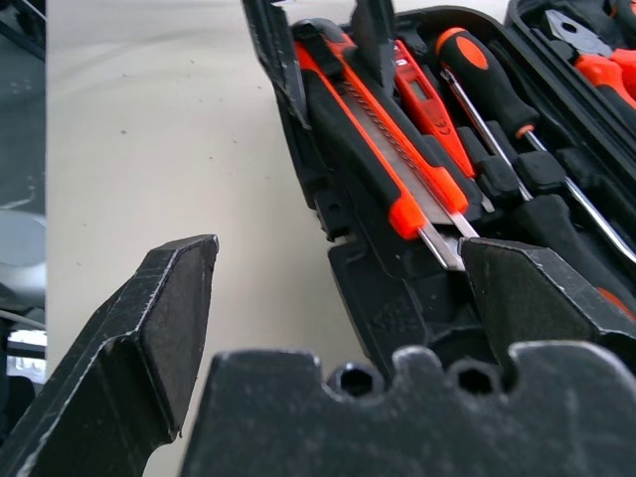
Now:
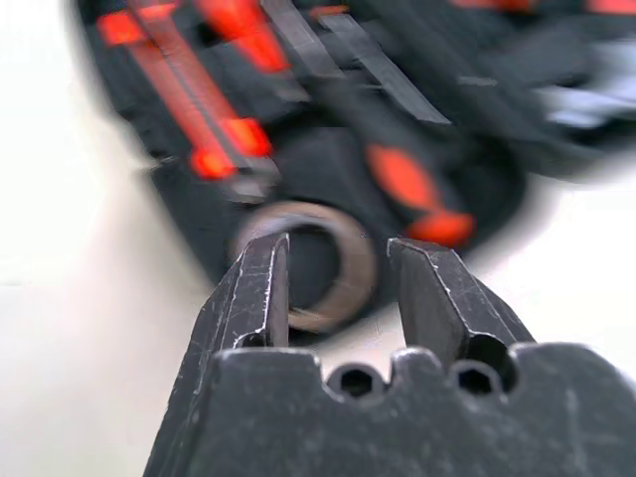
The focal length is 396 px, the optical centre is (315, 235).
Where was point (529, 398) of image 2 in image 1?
on the gripper
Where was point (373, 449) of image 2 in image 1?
on the gripper
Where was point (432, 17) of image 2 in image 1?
out of view
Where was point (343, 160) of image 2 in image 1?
hidden
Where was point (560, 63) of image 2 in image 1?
out of view
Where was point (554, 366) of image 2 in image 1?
on the gripper
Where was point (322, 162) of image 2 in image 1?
hidden
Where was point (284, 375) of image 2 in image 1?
on the gripper
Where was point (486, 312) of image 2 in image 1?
on the gripper
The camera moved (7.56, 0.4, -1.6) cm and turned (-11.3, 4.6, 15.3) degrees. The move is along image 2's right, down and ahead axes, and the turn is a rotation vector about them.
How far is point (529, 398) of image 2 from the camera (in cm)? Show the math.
Same point in image 1: it moves with the camera, so can't triangulate
Estimated depth ≈ 5.2 cm
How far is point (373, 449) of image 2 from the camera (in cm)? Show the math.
Same point in image 1: it moves with the camera, so can't triangulate
Estimated depth ≈ 4.6 cm
